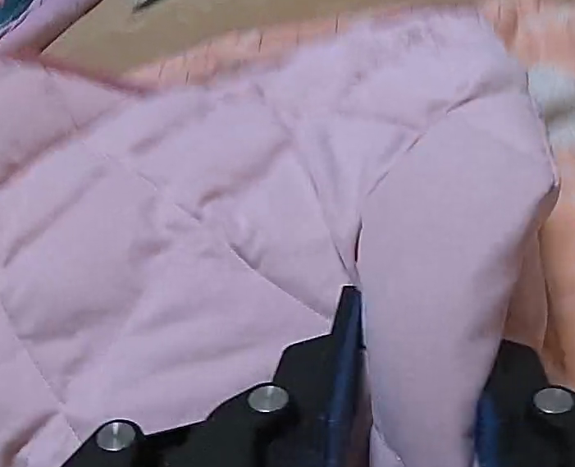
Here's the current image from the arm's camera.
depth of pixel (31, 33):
39.7 in
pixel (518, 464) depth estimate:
2.6 in
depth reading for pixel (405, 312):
3.9 in
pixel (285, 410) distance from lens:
3.2 in
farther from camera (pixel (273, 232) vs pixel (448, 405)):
Pixel (273, 232)
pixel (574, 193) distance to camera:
9.3 in
